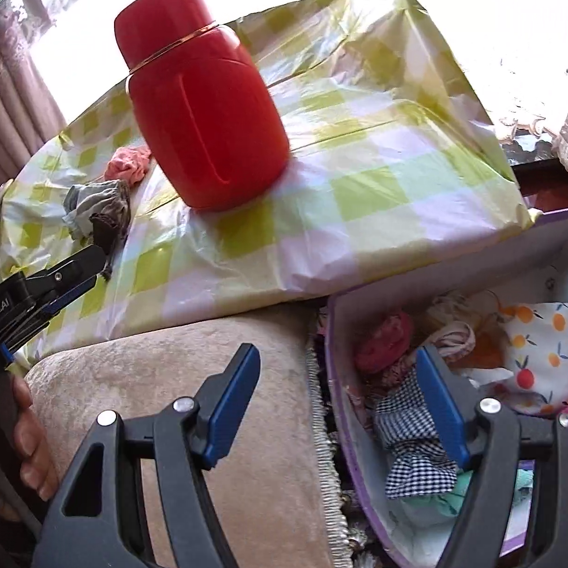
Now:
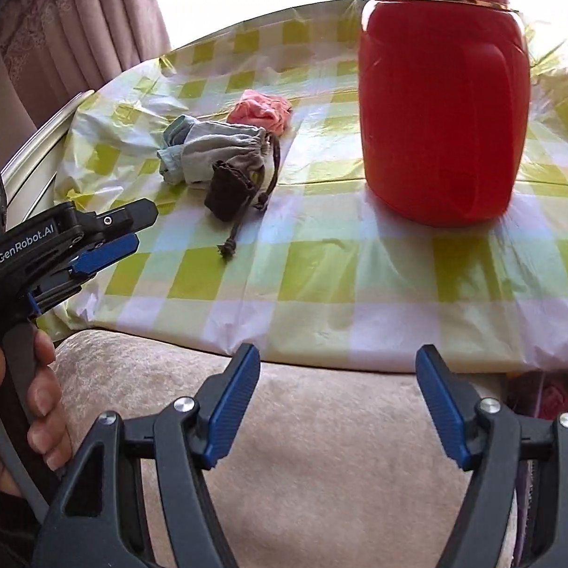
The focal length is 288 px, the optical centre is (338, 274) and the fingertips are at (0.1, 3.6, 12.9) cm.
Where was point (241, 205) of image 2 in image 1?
[113, 241]
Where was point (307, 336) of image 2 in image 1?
[143, 313]
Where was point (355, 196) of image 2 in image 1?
[177, 208]
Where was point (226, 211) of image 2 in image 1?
[106, 248]
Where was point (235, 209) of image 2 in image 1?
[110, 245]
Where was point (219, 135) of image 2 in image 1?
[95, 194]
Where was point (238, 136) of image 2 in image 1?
[105, 191]
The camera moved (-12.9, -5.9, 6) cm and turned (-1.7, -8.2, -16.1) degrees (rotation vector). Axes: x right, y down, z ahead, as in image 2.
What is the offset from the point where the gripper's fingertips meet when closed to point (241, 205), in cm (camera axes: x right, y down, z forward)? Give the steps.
In image 1: (113, 241)
Lens distortion: too large to triangulate
Estimated depth ≈ 25.3 cm
Right of the camera ≈ -9.0 cm
Down from the camera ≈ -6.5 cm
Offset = (right, down, depth) - fingertips = (-9.0, -6.5, 25.3) - (0.1, 3.6, 12.9) = (-9.1, -10.1, 12.4) cm
Between the fingers? no
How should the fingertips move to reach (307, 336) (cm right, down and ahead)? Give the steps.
In image 1: (143, 313)
Lens distortion: too large to triangulate
Estimated depth ≈ 18.5 cm
Right of the camera = (x - centre x) · depth / focal length = (307 - 338) · 18.5 / 288 = -2.0 cm
Down from the camera = (y - centre y) · depth / focal length = (336 - 274) · 18.5 / 288 = 4.0 cm
Offset = (right, down, depth) - fingertips = (-2.0, 4.0, 18.5) - (0.1, 3.6, 12.9) = (-2.1, 0.4, 5.6) cm
Between the fingers? no
